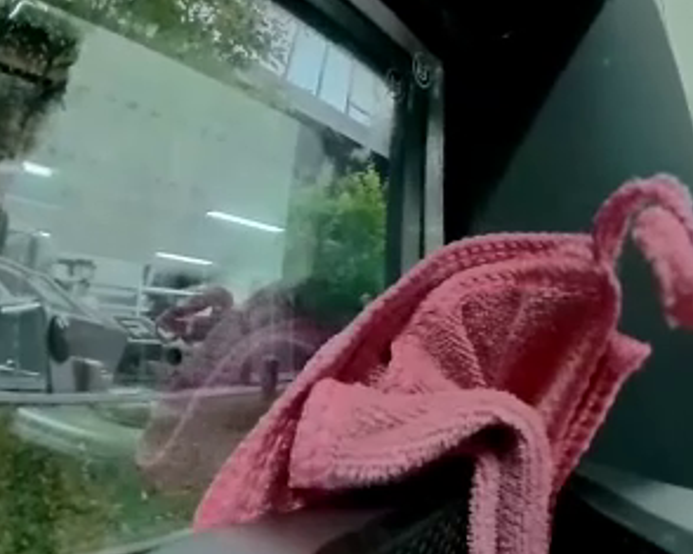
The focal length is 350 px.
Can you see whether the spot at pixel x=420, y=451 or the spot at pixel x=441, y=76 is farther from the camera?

The spot at pixel x=441, y=76

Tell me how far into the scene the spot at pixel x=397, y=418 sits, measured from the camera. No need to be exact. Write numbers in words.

Seventy-seven millimetres

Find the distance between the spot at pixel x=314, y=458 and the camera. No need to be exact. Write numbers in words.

Seventy-seven millimetres

